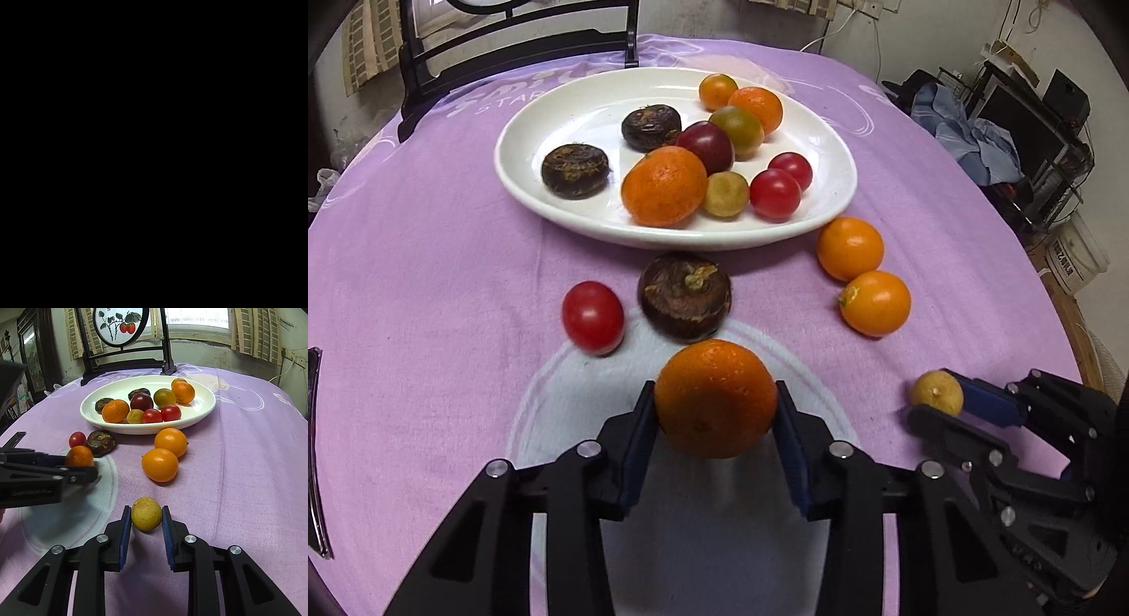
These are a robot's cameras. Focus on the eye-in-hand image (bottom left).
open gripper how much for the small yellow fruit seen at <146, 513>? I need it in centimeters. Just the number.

2.6

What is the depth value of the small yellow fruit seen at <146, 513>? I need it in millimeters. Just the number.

108

